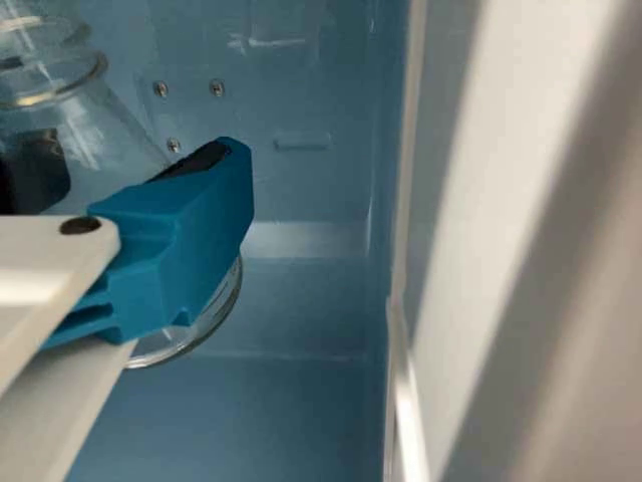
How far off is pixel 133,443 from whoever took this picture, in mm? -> 266 millimeters
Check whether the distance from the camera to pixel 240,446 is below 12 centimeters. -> Nope
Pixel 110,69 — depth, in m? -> 0.226 meters
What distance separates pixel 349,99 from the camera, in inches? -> 8.7 inches
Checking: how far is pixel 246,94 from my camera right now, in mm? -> 225 millimeters
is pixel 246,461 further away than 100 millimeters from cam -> Yep
